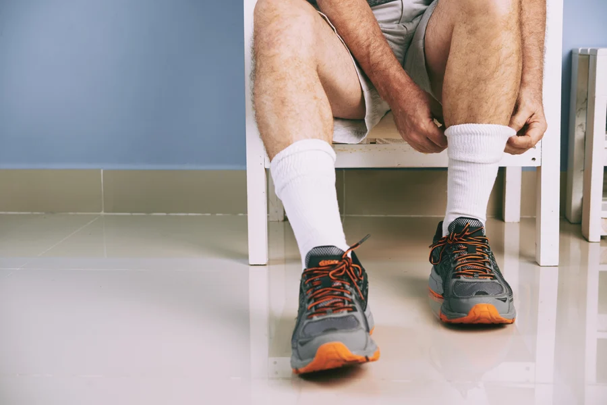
Work out how far the rubber outsole located at (334, 358) is from the white crew sock located at (309, 194). Reply in plain English.
My estimate is 0.24 metres.

Work out how far the gray running shoe located at (332, 312) is from the camera's viewpoint. Reply in plain English.
I'd estimate 1.38 metres.

In this image, which is closer: the white crew sock located at (309, 194) or the spot at pixel (345, 17)? Reply in plain English.
It's the white crew sock located at (309, 194).

Work out how far the spot at pixel (301, 174) is from the camera's viewpoint. Reply in plain English.
1.44 metres.

What distance is the ribbed sock cuff located at (477, 142) from the camera at? Reply in plain English.
About 1.59 metres from the camera.

Length of the straight line joining the ribbed sock cuff located at (477, 142) and the spot at pixel (401, 153)? Reply in plain English.
The distance is about 0.39 metres.

Depth to the spot at pixel (401, 153), please. Reply in plain English.
It's roughly 1.97 metres from the lens.

Along the viewing direction, how far away is the rubber outsole located at (334, 358)? Reply in plain English.
Roughly 1.34 metres.

